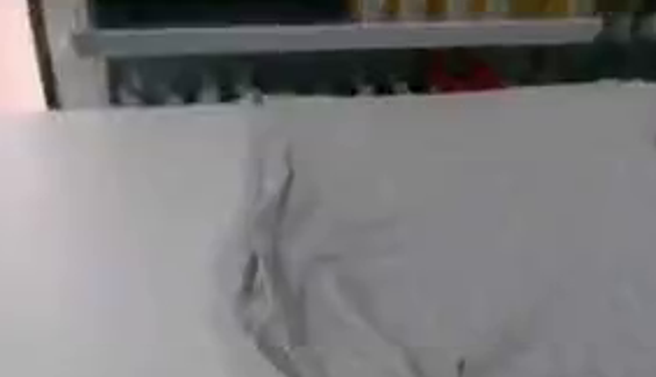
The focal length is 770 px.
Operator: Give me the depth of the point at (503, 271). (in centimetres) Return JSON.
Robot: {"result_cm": 32.9}
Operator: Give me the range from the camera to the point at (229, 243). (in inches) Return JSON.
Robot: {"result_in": 14.2}
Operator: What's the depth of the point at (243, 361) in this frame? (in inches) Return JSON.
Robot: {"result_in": 10.7}
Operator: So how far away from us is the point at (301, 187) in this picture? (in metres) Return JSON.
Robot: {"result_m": 0.427}
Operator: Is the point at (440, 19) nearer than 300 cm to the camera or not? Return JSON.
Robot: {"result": true}
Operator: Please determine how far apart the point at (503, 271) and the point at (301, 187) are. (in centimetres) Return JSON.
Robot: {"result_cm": 13.8}
